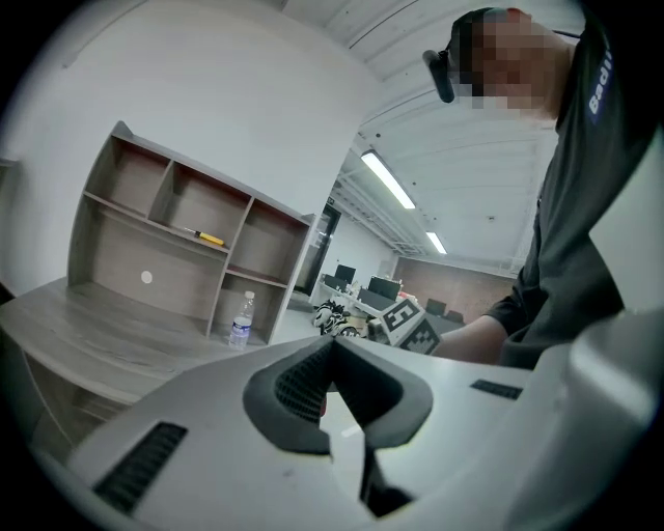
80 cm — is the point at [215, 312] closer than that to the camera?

Yes

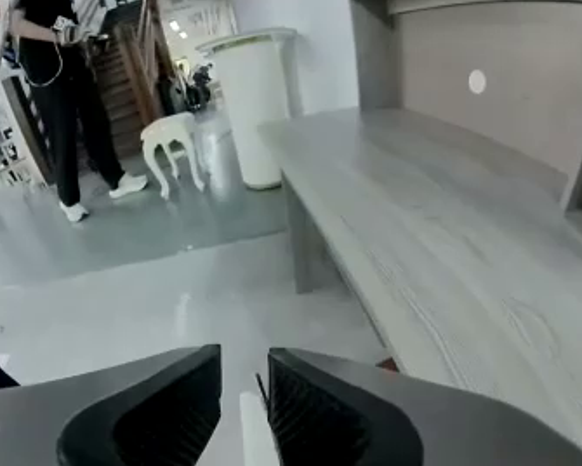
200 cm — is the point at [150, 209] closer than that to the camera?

Yes

